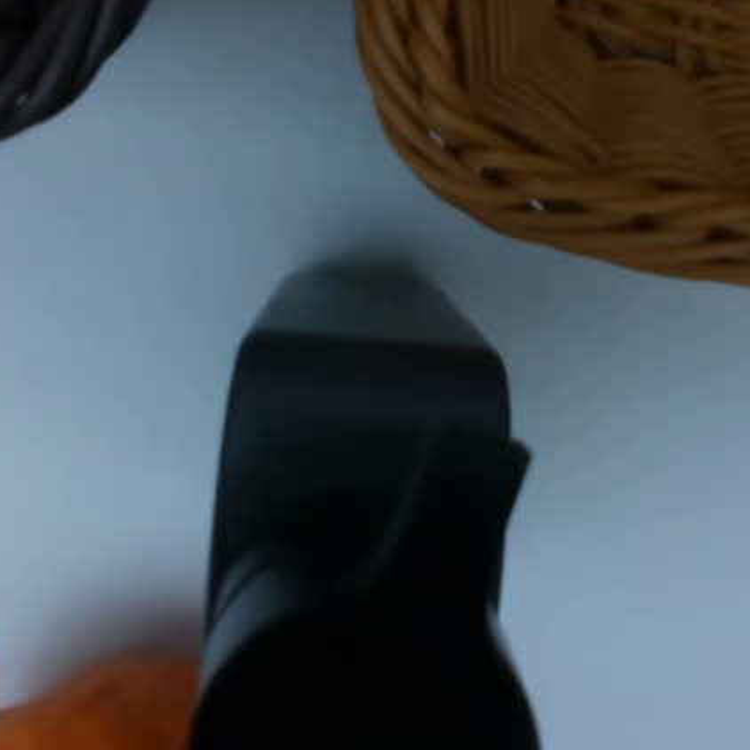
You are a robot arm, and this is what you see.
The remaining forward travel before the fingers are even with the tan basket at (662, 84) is 11.1 cm.
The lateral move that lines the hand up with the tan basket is 5.5 cm right.
